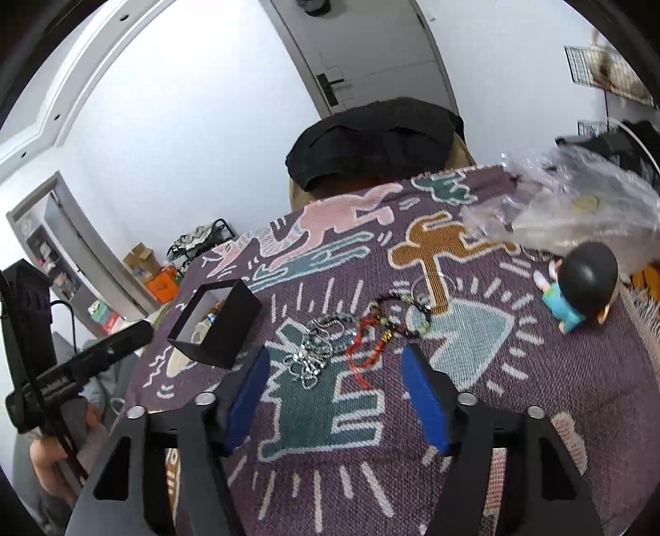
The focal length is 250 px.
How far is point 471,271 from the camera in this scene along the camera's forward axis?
266mm

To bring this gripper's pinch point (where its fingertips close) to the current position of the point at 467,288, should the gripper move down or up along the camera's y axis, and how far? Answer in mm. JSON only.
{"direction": "up", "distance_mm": 32}

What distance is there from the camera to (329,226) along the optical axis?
1.537ft

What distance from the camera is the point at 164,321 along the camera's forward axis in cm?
47.1

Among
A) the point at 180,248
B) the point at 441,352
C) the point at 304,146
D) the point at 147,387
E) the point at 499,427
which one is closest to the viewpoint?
the point at 499,427

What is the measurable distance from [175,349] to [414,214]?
18.93 inches

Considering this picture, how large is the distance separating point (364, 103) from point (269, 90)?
614 millimetres

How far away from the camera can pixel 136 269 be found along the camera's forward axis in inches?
82.36

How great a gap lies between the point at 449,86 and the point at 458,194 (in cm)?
142.8

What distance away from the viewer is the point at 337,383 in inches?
9.32

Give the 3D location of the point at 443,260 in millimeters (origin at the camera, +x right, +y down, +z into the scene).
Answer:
(136, -29, 296)

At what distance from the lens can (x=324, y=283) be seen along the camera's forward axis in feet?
1.17

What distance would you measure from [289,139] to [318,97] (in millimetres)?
352

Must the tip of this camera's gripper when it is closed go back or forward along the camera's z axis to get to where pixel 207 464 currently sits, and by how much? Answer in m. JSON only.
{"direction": "back", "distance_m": 0.081}

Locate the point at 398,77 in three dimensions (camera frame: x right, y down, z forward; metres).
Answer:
(0.395, -1.272, 1.144)

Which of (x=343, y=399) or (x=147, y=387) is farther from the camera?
(x=147, y=387)

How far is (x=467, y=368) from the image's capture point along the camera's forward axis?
194 millimetres

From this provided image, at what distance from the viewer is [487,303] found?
8.97 inches

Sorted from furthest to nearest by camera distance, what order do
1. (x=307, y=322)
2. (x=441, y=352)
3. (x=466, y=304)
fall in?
(x=307, y=322) > (x=466, y=304) > (x=441, y=352)

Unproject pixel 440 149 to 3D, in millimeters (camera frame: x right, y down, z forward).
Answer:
(254, -322, 508)

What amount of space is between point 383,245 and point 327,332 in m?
0.16

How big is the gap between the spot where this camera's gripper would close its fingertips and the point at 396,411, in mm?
110

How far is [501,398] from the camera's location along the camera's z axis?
0.16m

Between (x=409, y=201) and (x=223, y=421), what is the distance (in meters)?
0.43

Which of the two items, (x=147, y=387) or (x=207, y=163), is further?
(x=207, y=163)

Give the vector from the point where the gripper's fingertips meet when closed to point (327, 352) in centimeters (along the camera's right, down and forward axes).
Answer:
(-0.8, 3.7, 13.5)

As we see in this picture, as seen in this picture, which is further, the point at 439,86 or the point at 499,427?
the point at 439,86
